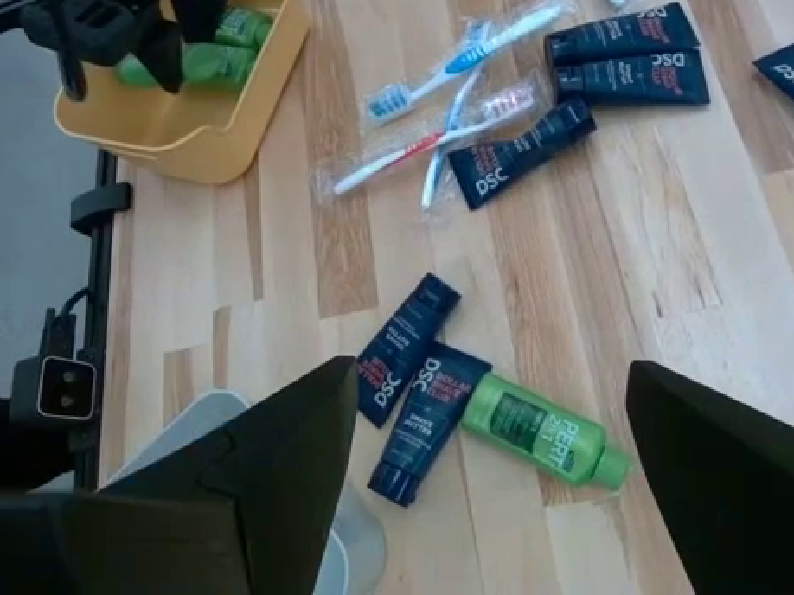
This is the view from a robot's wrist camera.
### Suppose a robot must pull the green bottle at (x=545, y=433), not push it, so it ends up further off-centre in the image. Which side of the green bottle at (x=545, y=433) should the gripper hold, left or right?
right

### Which would be the incorrect pick if the instruction was 'take the one on the left in this view', the cap at (x=395, y=483) or the green bottle at (x=545, y=433)?
the green bottle

### If the gripper moves right in the camera's view, relative to the navy shave-butter tube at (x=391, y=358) is it heading away from it or toward it?
away from it

### Is the gripper's left side, from the camera's view, the side facing the navy shave-butter tube?
yes

